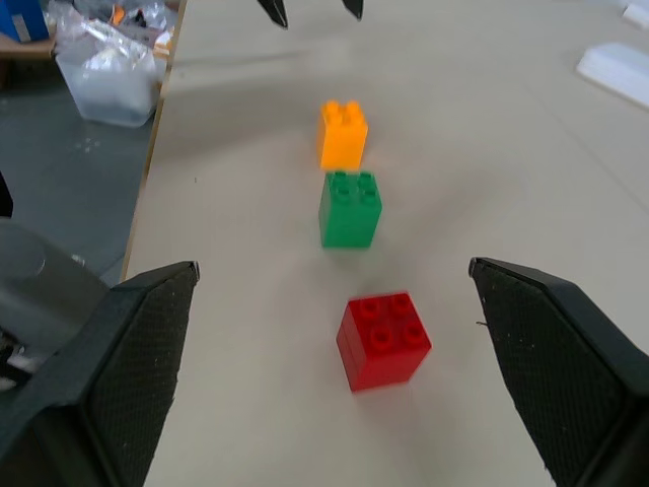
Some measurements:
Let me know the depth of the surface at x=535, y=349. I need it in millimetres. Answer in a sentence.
The depth of the surface at x=535, y=349 is 75 millimetres.
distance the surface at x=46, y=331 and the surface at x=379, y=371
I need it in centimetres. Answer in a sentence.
As the crow flies, the surface at x=46, y=331 to the surface at x=379, y=371 is 35.8 centimetres.
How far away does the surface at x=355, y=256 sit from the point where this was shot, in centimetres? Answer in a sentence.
The distance from the camera to the surface at x=355, y=256 is 25.3 centimetres.
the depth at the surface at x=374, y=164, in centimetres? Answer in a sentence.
Looking through the camera, the surface at x=374, y=164 is about 31.6 centimetres away.
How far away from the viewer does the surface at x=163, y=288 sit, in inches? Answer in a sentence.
Relative to the camera, the surface at x=163, y=288 sits at a depth of 3.1 inches.
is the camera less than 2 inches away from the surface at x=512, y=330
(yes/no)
No
